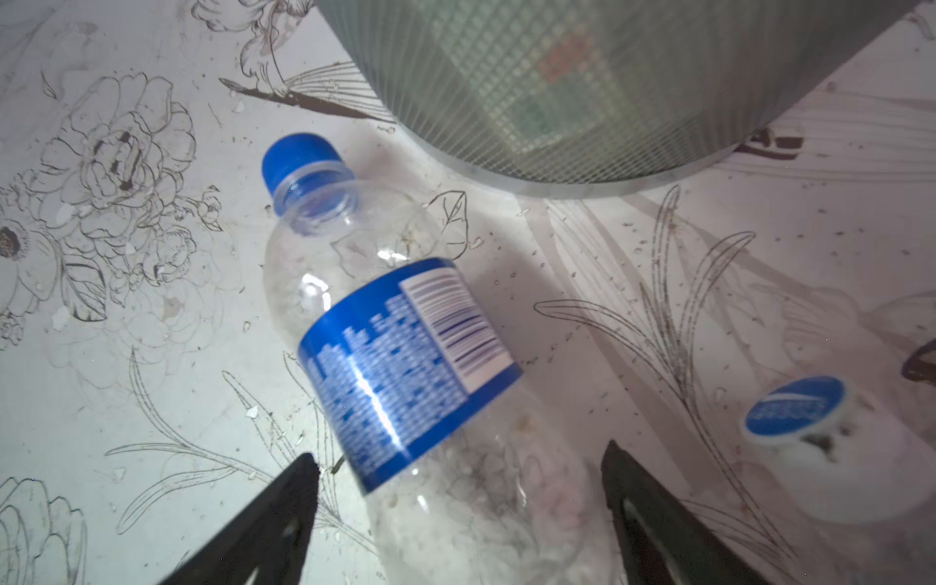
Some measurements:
Fingertips to the blue Pepsi label @ (404, 358): how far?
(A) 4.0 centimetres
(B) 8.1 centimetres
A
